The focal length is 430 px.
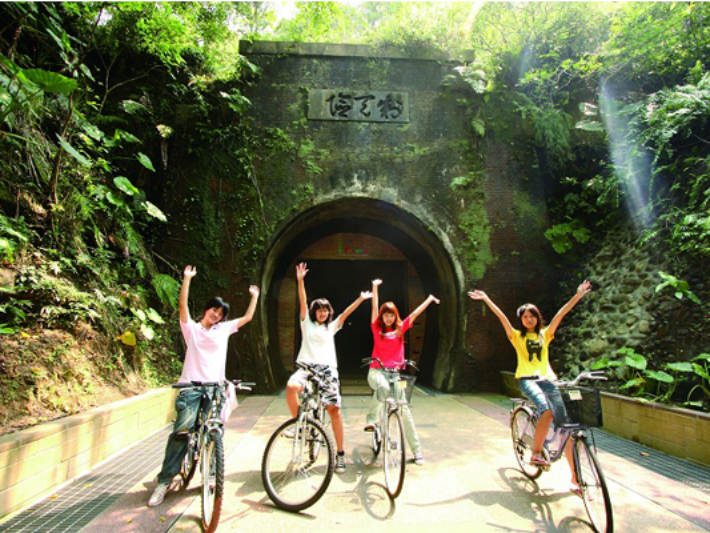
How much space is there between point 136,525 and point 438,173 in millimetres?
7836

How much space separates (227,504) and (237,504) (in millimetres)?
84

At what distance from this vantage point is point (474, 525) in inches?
123

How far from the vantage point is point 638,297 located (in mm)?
6529

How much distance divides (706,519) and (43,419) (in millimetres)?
5563

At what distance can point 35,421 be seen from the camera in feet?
12.5

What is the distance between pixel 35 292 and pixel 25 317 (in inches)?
12.2

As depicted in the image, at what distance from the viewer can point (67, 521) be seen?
10.2ft

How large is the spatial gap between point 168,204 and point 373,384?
638 cm

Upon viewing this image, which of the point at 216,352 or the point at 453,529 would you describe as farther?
the point at 216,352

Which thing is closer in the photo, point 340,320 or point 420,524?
point 420,524

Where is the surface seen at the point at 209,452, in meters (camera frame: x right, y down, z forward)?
(-1.06, 1.36, 3.13)

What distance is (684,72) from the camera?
8003 millimetres

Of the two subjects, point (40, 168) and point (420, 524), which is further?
point (40, 168)

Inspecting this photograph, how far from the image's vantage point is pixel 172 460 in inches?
136

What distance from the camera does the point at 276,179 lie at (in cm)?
882

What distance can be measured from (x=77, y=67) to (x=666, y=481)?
28.4 ft

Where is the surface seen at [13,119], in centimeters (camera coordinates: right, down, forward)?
(-428, -185, 535)

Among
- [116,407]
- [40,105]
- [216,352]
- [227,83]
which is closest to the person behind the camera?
[216,352]

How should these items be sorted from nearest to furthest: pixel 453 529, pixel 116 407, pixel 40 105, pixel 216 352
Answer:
pixel 453 529 < pixel 216 352 < pixel 116 407 < pixel 40 105

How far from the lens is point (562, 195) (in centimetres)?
901

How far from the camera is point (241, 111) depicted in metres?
8.79

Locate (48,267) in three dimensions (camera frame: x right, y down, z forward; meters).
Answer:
(-3.75, 0.01, 5.22)
